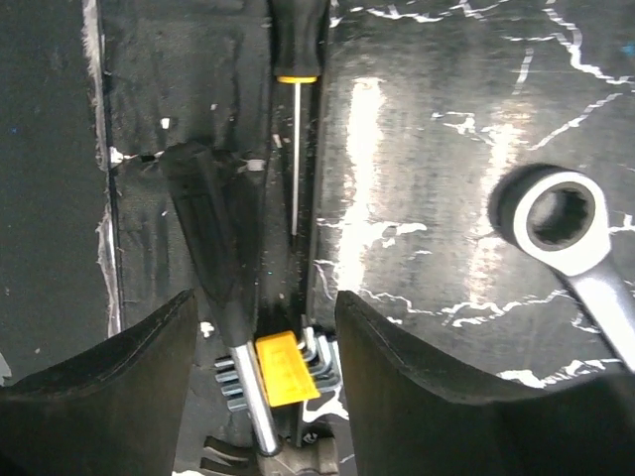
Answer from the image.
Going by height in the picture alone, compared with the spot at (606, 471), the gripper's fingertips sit higher.
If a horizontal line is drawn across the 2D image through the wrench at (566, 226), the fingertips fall below it.
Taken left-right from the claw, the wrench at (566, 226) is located 12 cm to the right.
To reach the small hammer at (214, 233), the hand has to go left.
